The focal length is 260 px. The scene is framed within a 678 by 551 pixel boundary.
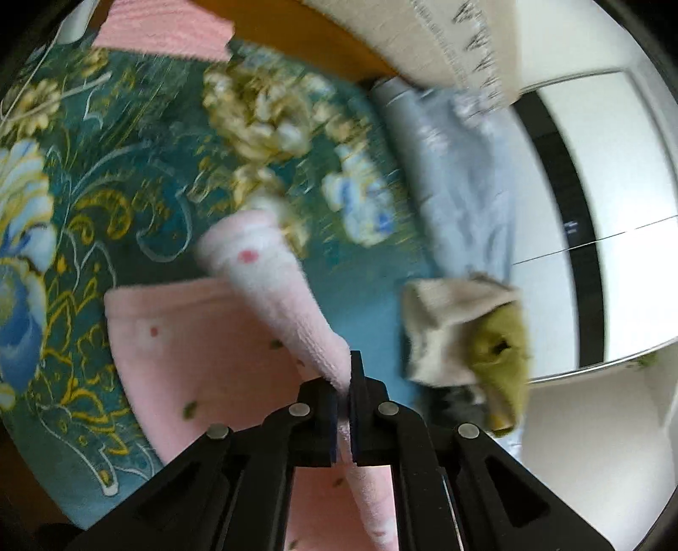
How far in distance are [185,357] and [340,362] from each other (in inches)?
5.17

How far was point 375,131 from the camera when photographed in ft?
1.775

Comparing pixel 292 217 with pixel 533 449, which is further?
pixel 533 449

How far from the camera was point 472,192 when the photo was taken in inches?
25.55

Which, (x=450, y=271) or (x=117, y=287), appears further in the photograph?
(x=450, y=271)

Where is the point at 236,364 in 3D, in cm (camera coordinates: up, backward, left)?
(-5.8, -19.3, 8.0)

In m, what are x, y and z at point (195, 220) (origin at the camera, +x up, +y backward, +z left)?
(0.065, -0.209, 0.130)

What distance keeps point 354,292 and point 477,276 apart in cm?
46.8

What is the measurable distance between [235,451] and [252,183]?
274mm

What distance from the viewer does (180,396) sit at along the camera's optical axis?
15.6 cm

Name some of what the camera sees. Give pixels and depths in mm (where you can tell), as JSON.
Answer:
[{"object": "fluffy pink garment", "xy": [198, 352], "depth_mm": 174}, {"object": "green floral blanket", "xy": [126, 169]}, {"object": "ridge", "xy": [276, 288]}]

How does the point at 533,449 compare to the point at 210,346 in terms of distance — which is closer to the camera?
the point at 210,346

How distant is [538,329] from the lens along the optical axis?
1474 mm

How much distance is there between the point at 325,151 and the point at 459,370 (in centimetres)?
44.1

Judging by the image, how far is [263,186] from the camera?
280 mm

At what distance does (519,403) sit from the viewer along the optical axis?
0.381 m

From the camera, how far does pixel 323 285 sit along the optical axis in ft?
1.050

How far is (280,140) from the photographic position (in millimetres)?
310
